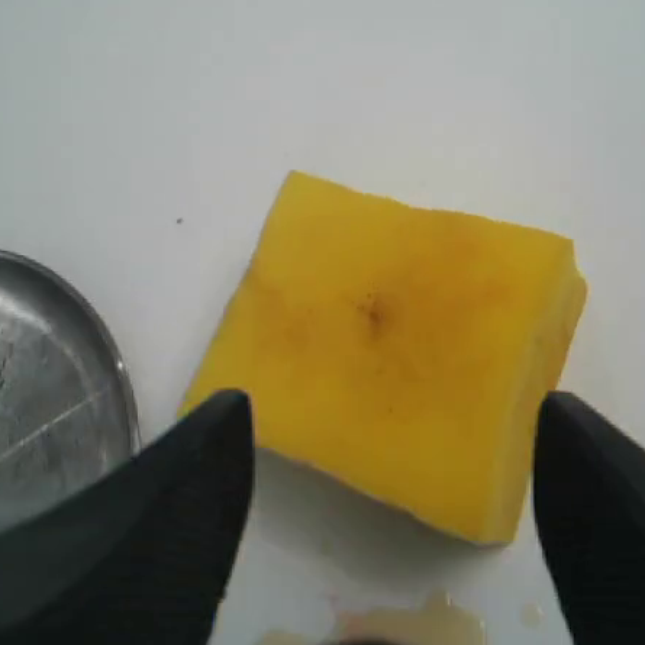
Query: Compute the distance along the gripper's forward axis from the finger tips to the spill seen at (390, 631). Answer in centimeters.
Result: 10.8 cm
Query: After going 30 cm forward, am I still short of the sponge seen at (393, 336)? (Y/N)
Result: N
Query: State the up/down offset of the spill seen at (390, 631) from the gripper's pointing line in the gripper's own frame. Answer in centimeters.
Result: down: 14.5 cm
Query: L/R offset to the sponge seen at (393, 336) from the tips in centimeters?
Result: right: 0.3 cm
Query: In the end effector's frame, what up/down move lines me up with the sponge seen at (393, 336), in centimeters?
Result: down: 3.0 cm
